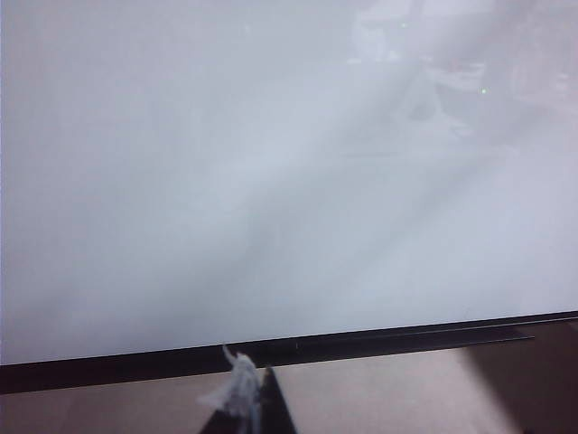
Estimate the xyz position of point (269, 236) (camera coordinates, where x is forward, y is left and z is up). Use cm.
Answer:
(41.5, 2.8, -1.9)

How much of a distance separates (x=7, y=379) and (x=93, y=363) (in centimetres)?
8.8

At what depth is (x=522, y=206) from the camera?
43.9 cm

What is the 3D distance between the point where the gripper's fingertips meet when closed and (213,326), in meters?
0.378

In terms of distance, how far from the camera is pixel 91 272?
0.407 m

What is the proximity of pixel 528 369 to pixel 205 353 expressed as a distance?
129.5cm

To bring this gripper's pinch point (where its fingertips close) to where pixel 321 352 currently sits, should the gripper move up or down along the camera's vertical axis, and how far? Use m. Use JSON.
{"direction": "down", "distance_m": 0.115}

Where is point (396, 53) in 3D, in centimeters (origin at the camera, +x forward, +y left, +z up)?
(35.0, -8.5, 14.0)

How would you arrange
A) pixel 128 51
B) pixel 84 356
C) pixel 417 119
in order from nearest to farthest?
pixel 128 51, pixel 417 119, pixel 84 356

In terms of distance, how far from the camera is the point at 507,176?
42.2 cm

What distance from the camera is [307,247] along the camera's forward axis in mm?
426

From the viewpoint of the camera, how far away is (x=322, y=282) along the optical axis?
448mm

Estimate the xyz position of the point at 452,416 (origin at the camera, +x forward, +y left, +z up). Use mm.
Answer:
(1199, -452, -576)

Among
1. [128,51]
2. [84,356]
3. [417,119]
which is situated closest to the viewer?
[128,51]

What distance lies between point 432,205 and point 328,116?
14.8 centimetres

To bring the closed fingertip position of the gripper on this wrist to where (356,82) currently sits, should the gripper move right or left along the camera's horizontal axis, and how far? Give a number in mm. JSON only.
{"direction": "right", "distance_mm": 61}

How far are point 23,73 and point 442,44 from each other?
0.344 metres

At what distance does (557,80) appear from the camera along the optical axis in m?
0.384

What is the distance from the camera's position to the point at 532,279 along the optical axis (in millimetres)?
479

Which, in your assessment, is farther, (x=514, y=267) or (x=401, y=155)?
(x=514, y=267)

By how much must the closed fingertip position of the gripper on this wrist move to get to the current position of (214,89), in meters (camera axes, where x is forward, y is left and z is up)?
(0.252, 0.060, 0.147)

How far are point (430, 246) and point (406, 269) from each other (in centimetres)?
3.6

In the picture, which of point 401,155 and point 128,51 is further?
point 401,155

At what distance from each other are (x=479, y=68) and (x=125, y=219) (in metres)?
0.351

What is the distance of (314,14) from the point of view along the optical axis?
0.328 metres

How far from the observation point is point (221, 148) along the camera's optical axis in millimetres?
370

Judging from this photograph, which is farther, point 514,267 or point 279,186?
point 514,267
